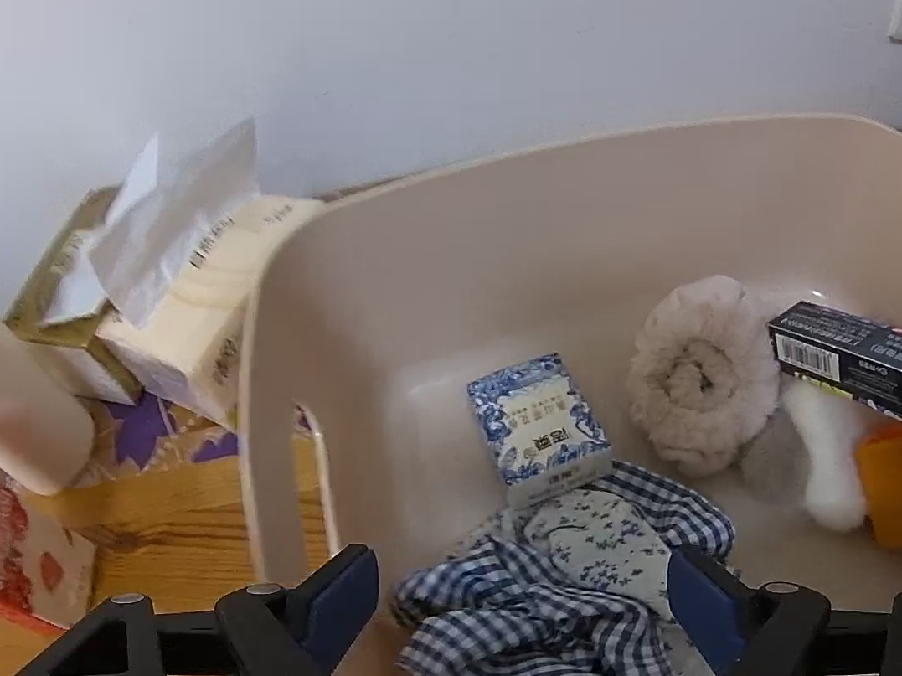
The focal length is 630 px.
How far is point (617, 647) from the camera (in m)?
0.207
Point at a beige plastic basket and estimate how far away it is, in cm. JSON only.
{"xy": [444, 211], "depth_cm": 23.3}
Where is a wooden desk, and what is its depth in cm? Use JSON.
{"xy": [142, 513], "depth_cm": 28.8}
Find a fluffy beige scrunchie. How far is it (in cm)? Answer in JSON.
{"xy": [699, 387], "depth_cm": 26.1}
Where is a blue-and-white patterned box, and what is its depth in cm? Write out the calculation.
Position in the image: (540, 429)
Endpoints: (490, 448), (590, 409)
Apparent size = √((590 − 490)² + (448 − 409)²) = 107 px
Real size ≈ 4.7 cm
Depth = focal length × real size / apparent size = 630 × 4.7 / 107 = 27.7 cm
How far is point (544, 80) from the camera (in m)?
0.363
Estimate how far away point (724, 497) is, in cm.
27.0
